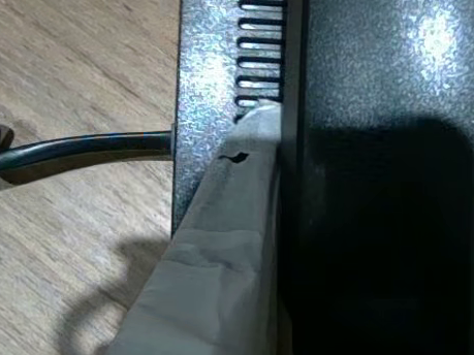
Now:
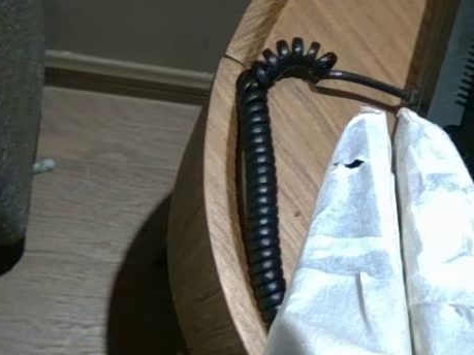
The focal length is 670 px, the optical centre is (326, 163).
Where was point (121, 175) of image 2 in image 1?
hidden
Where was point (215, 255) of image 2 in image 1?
out of view
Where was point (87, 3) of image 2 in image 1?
out of view
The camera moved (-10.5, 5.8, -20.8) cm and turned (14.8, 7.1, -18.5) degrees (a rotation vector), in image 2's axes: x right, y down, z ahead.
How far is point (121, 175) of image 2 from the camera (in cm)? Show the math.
Same point in image 1: hidden, so can't triangulate
Estimated depth ~ 93.4 cm
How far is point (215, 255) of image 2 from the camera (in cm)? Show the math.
Same point in image 1: out of view, so can't triangulate
Estimated depth ~ 31.2 cm
